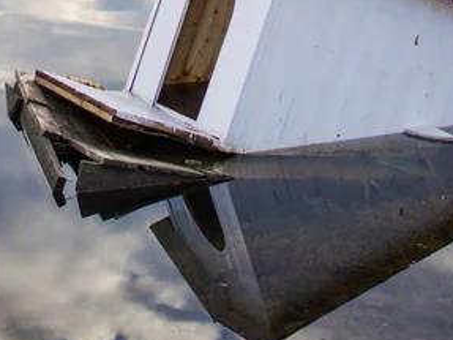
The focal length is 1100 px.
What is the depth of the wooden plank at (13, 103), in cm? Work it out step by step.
Edge pixels: (10, 83), (13, 120)
True size ≈ 36.2 cm
Size in pixels = √((13 − 10)² + (120 − 83)²) = 37 px
Depth = focal length × true size / size in pixels = 1100 × 36.2 / 37 = 1076.2 cm
